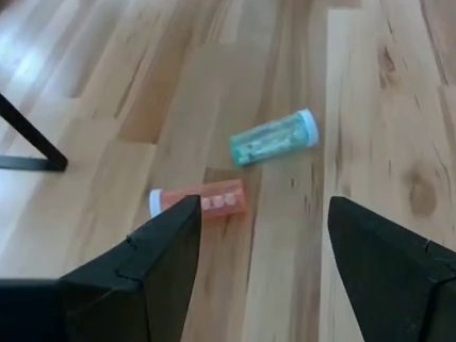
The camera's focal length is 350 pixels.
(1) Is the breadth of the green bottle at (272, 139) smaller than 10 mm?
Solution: No
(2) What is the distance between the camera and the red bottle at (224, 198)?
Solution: I'd estimate 232 mm.
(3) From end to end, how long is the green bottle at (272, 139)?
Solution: It measures roughly 63 mm.
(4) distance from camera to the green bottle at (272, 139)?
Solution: 250 mm, roughly.
